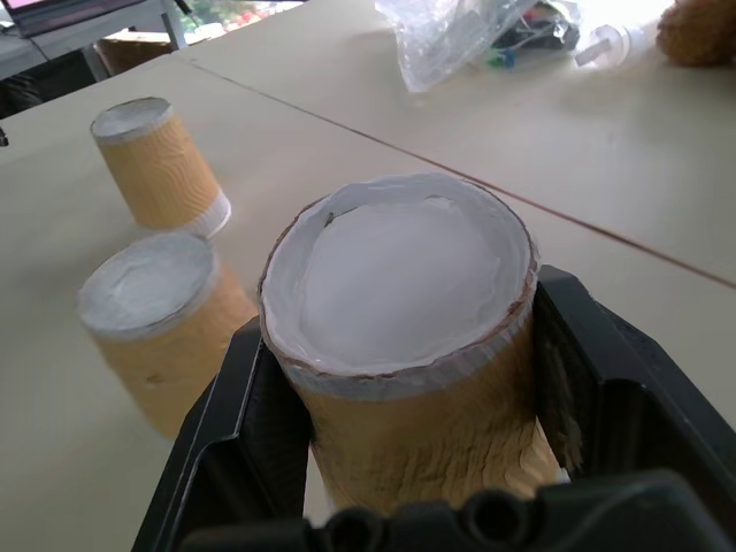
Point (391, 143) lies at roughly 0.37 metres from the camera.
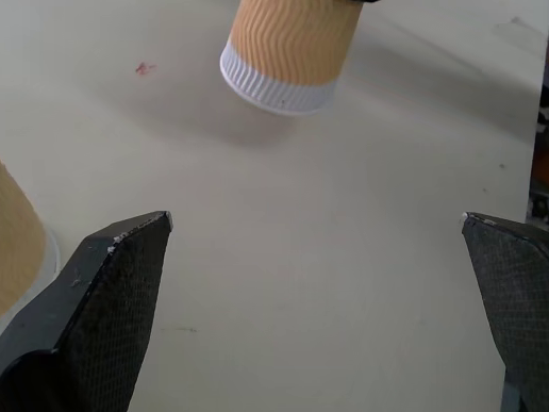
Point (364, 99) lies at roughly 0.30 metres from the camera.
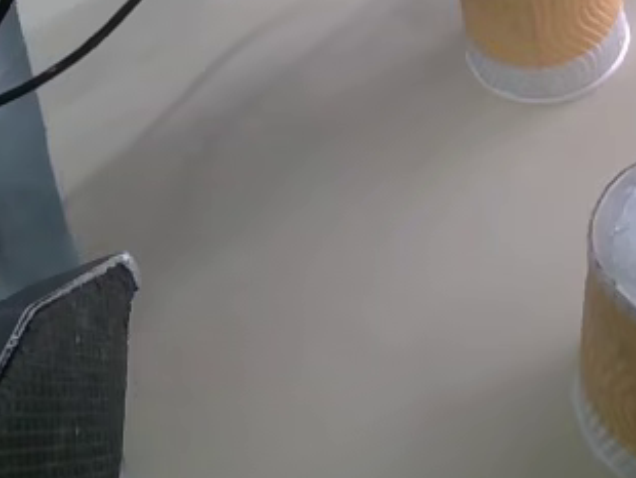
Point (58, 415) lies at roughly 0.08 metres from the camera.
